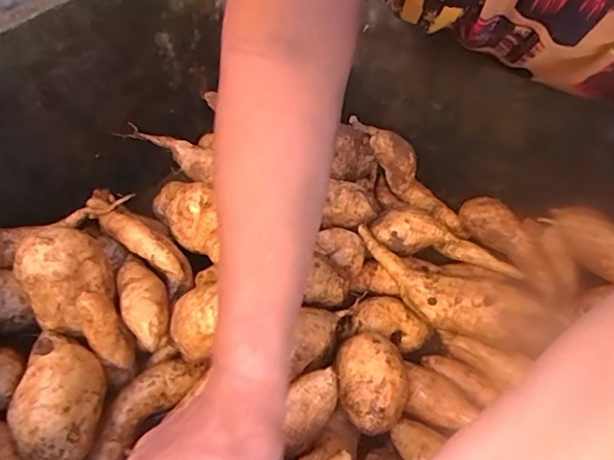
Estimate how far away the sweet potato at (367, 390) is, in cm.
38.3
